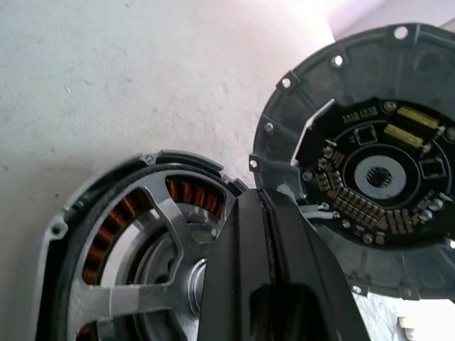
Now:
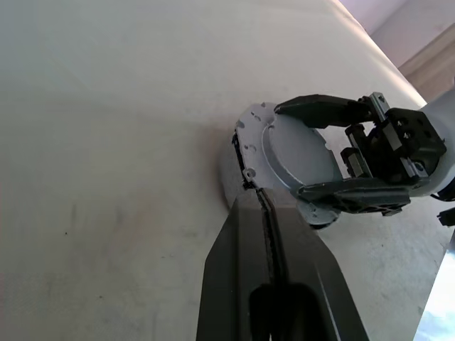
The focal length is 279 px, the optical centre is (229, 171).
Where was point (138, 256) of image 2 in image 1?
out of view
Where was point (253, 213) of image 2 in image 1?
on the gripper
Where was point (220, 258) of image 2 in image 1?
on the gripper
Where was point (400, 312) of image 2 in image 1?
out of view
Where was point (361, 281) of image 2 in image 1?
out of view
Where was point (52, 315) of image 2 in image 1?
out of view
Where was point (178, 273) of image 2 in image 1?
out of view
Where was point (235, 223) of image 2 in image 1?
on the gripper
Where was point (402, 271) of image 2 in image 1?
out of view
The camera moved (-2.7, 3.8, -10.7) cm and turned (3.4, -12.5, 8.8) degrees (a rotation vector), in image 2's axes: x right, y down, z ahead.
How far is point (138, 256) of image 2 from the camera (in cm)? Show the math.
In image 1: out of view, so can't triangulate
Estimated depth: about 14.7 cm
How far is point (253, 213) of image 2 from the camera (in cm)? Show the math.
In image 1: it moves with the camera, so can't triangulate
Estimated depth: about 7.5 cm
